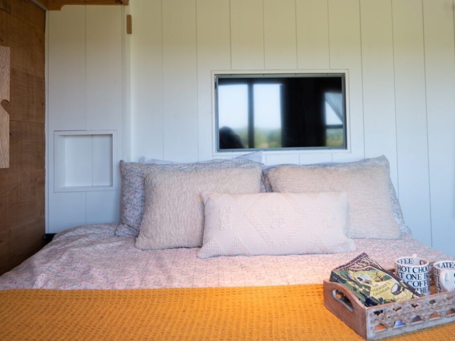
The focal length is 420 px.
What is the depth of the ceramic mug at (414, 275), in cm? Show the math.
Edge pixels: (415, 255), (416, 291)
Real size: about 10.1 cm
Size in pixels = sqrt((416 - 415)^2 + (291 - 255)^2) = 36 px
Depth = focal length * real size / size in pixels = 420 * 10.1 / 36 = 117.8 cm
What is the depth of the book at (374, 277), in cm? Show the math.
Edge pixels: (329, 278), (421, 295)
Real size: about 24.5 cm
Size in pixels = sqrt((421 - 329)^2 + (295 - 278)^2) = 94 px
Depth = focal length * real size / size in pixels = 420 * 24.5 / 94 = 109.5 cm
